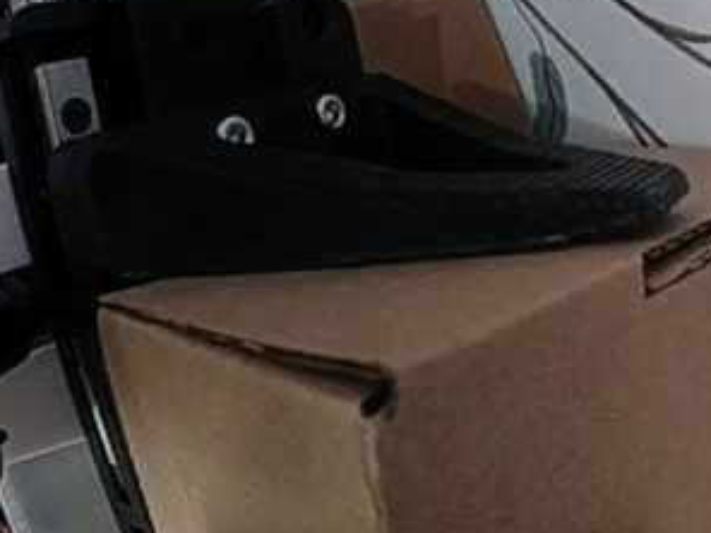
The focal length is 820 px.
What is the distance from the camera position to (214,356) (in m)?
0.088

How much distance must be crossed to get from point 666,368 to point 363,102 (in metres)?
0.067

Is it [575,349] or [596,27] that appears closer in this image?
[575,349]

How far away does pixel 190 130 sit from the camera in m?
0.115

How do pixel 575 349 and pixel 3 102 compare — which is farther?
pixel 3 102

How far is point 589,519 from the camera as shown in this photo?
3.50 inches

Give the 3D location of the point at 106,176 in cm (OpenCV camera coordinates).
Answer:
(-3.5, -1.2, 11.3)

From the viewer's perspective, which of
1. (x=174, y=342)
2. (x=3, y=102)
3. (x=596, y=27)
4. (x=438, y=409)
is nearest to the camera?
(x=438, y=409)

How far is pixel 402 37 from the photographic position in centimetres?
18.1

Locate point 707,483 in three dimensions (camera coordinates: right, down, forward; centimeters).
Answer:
(4.9, 3.2, 10.7)

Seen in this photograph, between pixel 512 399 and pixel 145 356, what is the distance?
50 mm

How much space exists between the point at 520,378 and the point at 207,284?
4.8 cm

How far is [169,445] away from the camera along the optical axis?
10.9 centimetres

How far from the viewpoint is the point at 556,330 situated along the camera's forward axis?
8.1 centimetres

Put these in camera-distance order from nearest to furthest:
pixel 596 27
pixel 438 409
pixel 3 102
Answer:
pixel 438 409 → pixel 3 102 → pixel 596 27

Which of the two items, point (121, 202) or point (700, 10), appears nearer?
point (121, 202)

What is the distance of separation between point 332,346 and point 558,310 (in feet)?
0.076

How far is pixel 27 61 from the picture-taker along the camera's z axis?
12.4cm

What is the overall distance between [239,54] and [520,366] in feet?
0.294

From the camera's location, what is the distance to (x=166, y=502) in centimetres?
11.8

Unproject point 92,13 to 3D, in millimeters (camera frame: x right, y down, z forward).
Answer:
(-45, -42, 129)

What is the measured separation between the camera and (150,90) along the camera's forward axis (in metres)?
0.133
